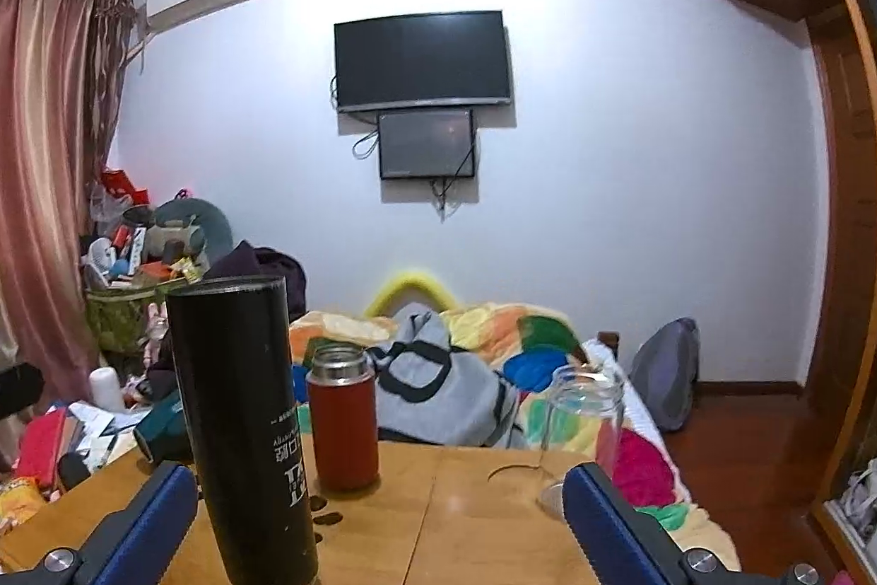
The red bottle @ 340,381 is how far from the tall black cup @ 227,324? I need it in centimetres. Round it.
It comes to 18 cm.
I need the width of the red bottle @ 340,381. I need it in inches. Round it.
About 2 in.
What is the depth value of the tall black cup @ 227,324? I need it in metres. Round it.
Around 0.19 m.
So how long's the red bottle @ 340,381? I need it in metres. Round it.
Maybe 0.13 m.
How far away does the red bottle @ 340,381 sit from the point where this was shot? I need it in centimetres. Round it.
36 cm or so.
